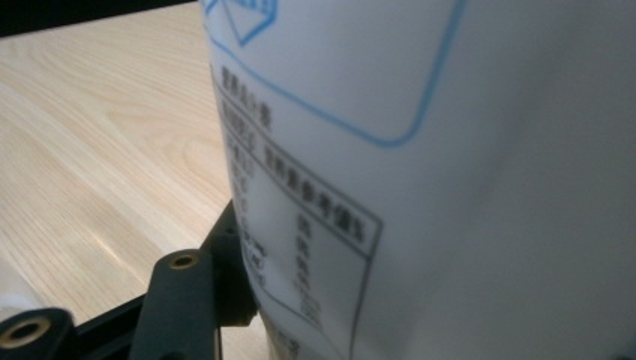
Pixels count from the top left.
From where the picture was taken, the spot at pixel (164,20) is about 18.1 inches away.
Weighing the spot at pixel (45,87) against the spot at pixel (131,230) for camera distance, the nearer is the spot at pixel (131,230).
When the spot at pixel (96,197) and the spot at pixel (198,123) are compared by camera distance, the farther is the spot at pixel (198,123).
The distance between the lens and the spot at pixel (111,77) is 12.7 inches.
